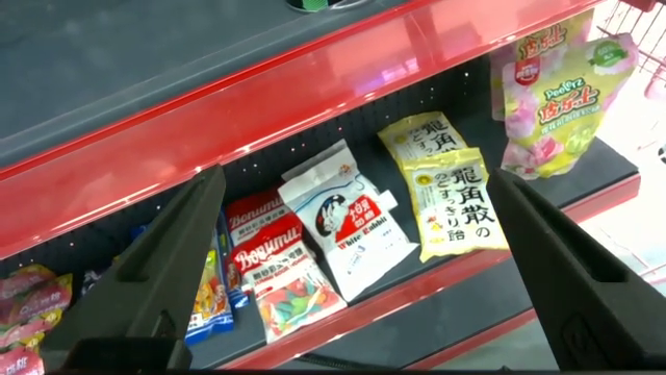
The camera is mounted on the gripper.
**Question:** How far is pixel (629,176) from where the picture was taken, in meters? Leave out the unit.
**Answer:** 0.532

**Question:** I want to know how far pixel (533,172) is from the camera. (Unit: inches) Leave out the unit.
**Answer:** 21.3

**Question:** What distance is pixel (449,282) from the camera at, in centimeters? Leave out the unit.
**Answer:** 52.0

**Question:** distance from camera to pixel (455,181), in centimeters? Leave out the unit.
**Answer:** 54.9

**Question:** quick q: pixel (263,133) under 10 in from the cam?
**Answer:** yep

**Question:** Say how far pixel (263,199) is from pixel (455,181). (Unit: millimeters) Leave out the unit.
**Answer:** 328

